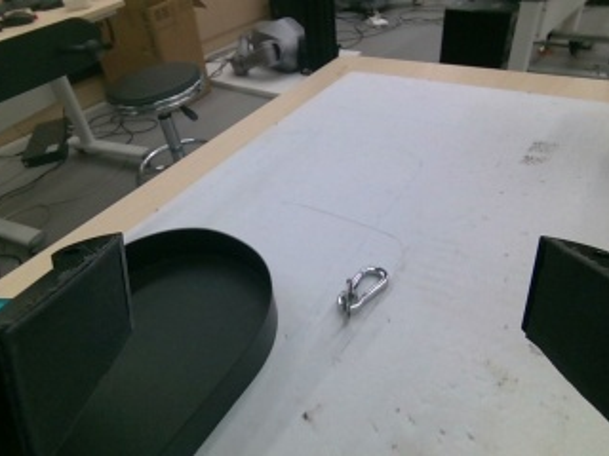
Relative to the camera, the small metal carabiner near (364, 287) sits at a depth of 12.1 in.
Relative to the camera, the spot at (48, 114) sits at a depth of 85.1 in.
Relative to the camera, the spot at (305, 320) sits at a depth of 11.4 in.
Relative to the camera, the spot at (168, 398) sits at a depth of 9.9 in.
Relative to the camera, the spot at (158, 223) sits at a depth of 15.3 in.
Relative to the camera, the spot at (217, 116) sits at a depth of 83.0 in.
